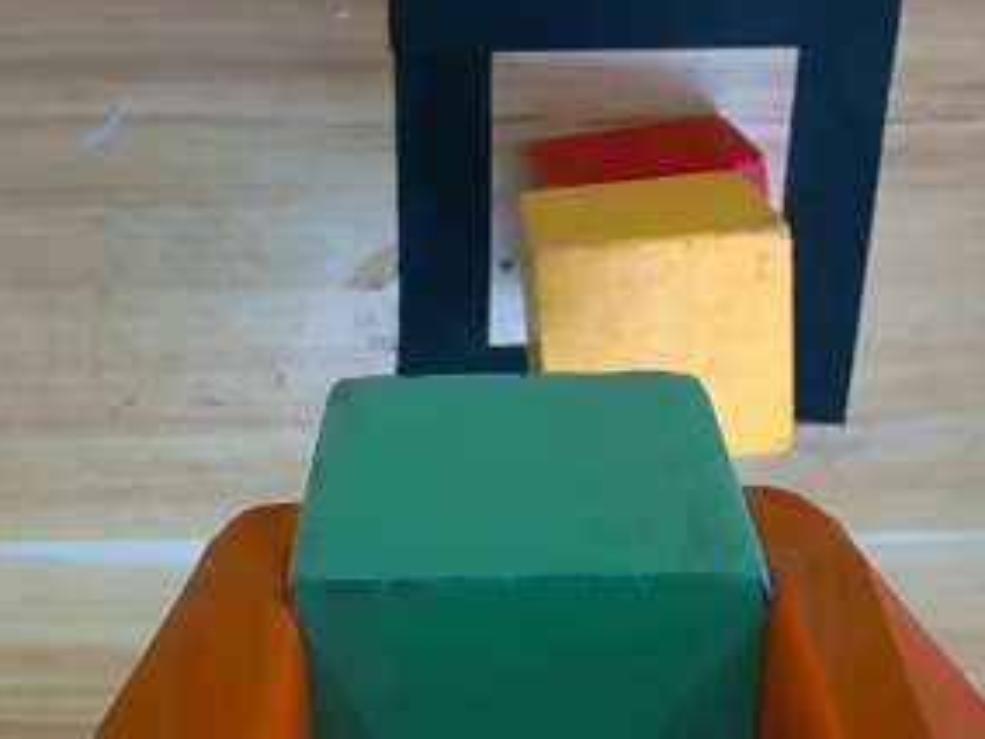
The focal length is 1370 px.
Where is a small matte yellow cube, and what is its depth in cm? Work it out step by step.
Position in the image: (664, 272)
Edge pixels: (528, 313), (789, 313)
Size in the image = 789 - 528 = 261 px
True size: about 4.1 cm
Depth = focal length * true size / size in the image = 1370 * 4.1 / 261 = 21.5 cm
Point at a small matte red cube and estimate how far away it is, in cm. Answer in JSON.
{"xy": [681, 147], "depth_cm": 26.4}
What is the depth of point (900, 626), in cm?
11.0
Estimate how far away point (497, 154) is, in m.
0.284
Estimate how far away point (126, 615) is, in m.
0.327
